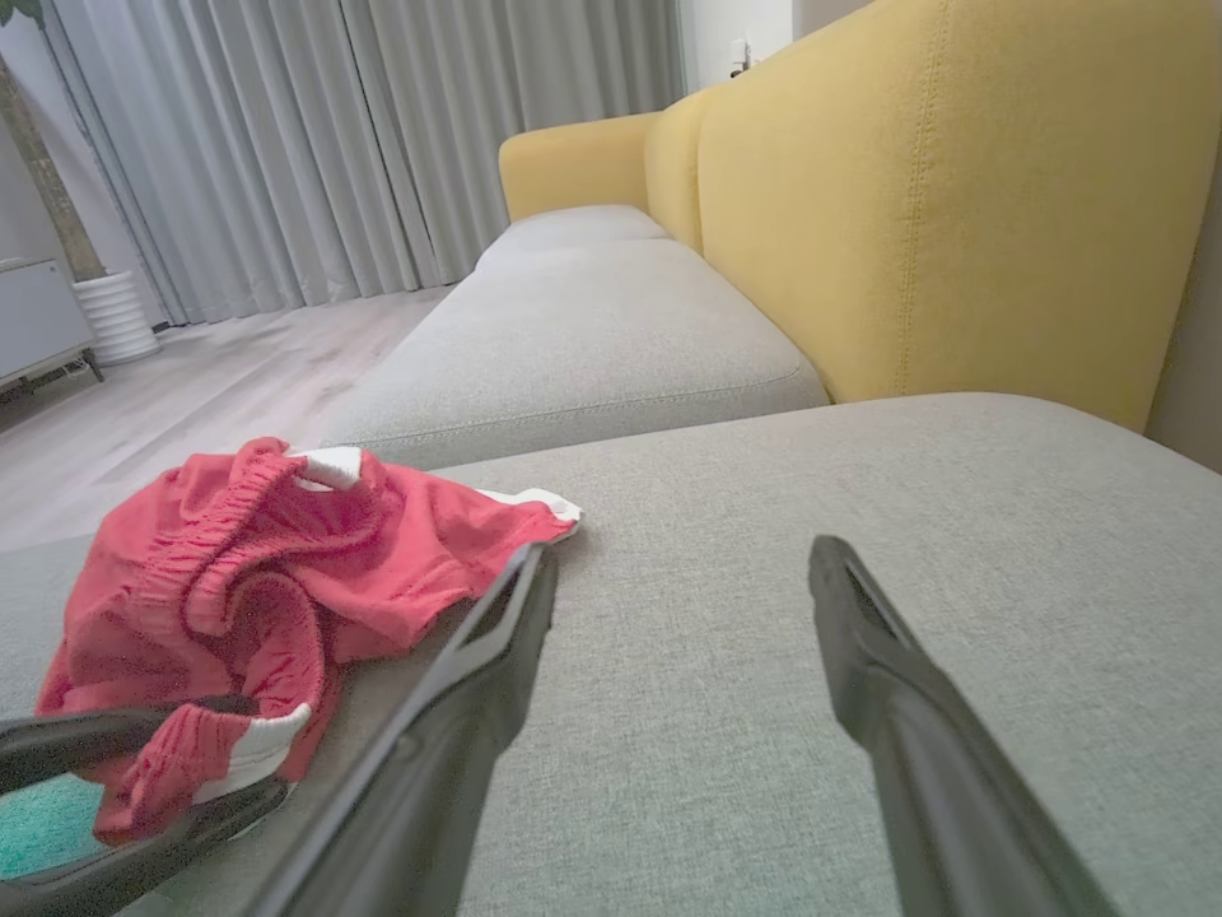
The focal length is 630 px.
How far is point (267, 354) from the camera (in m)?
2.511
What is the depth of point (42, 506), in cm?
145.1
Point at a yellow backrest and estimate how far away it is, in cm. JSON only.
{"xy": [954, 161], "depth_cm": 50.7}
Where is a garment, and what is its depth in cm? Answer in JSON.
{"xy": [280, 564], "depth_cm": 21.8}
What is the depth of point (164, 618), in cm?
19.3
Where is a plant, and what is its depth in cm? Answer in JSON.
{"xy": [59, 205], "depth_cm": 250.4}
